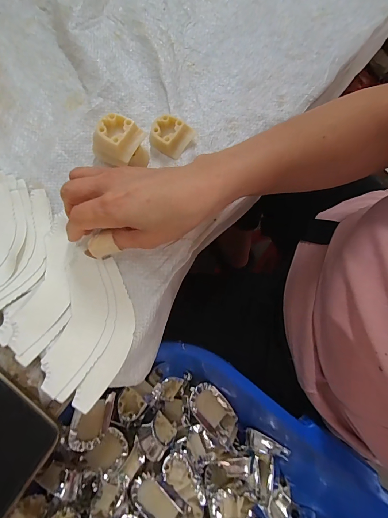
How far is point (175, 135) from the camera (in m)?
0.289
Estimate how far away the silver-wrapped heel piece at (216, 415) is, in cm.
35.4
